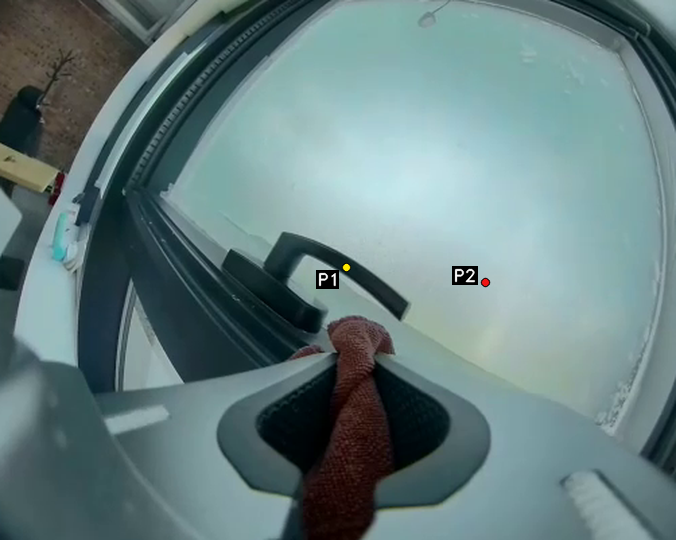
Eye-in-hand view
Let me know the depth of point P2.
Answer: 14.2 centimetres.
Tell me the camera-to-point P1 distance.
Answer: 14.1 centimetres.
